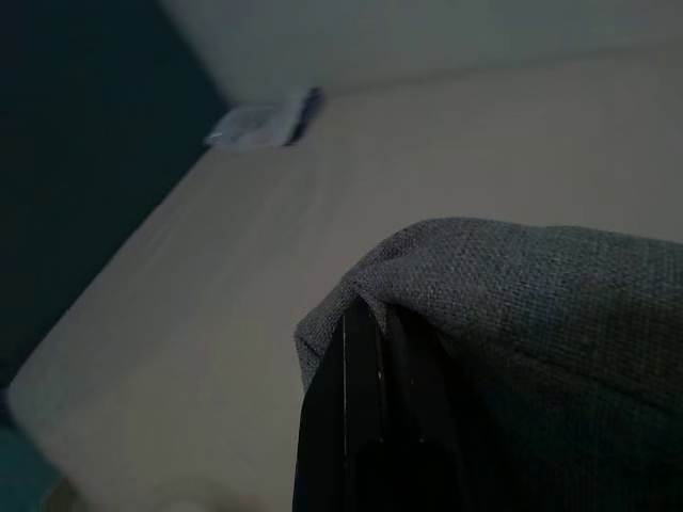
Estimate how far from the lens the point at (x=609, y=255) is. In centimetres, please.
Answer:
About 7.4 centimetres
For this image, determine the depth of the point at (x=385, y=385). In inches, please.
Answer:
About 3.1 inches
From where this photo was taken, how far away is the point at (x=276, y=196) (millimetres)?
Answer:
About 789 millimetres
